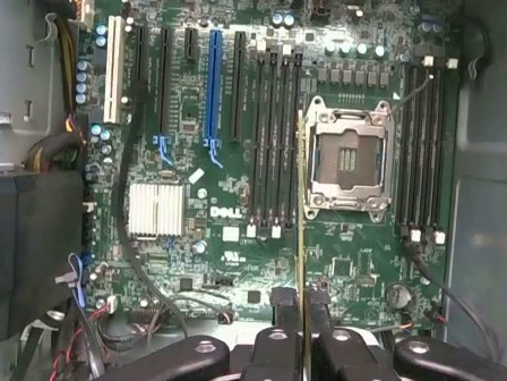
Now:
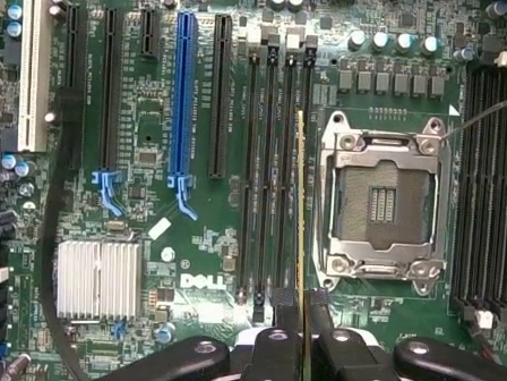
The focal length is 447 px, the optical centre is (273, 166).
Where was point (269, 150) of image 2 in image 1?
[271, 122]
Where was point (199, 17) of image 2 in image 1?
[224, 33]
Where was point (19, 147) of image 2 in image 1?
[105, 120]
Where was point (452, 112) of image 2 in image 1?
[395, 97]
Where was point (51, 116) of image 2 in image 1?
[125, 99]
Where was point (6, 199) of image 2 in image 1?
[92, 155]
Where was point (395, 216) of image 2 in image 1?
[356, 167]
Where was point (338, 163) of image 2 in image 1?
[317, 131]
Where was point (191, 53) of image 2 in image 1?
[219, 57]
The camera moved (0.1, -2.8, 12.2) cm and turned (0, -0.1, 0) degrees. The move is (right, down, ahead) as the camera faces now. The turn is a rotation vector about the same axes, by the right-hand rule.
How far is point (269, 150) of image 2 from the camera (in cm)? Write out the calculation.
Match in image 1: (271, 122)
Lens distortion: small
With the camera's turn undone = (271, 122) rotated by (0, 0.1, 0) degrees = (272, 122)
Disparity in y = 122 - 150 = -28 px
Pixels from centre = 122 - 166 = -44 px
Depth = (focal length × move down - pixels from centre × move ahead) / disparity = (447 × (-2.8) - (-44) × 12.2) / (-28) = (-1251.6 - (-536.8)) / (-28) = -714.8 / (-28) = 25.5 cm
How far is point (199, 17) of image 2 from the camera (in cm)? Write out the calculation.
Match in image 1: (224, 33)
Lens distortion: small
With the camera's turn undone = (224, 33) rotated by (0, 0.1, 0) degrees = (225, 33)
Disparity in x = 225 - 199 = 26 px
Pixels from centre = 225 - 273 = -48 px
Depth = (focal length × move right - pixels from centre × move ahead) / disparity = (447 × 0.1 - (-48) × 12.2) / 26 = (44.7 - (-585.6)) / 26 = 630.3 / 26 = 24.2 cm
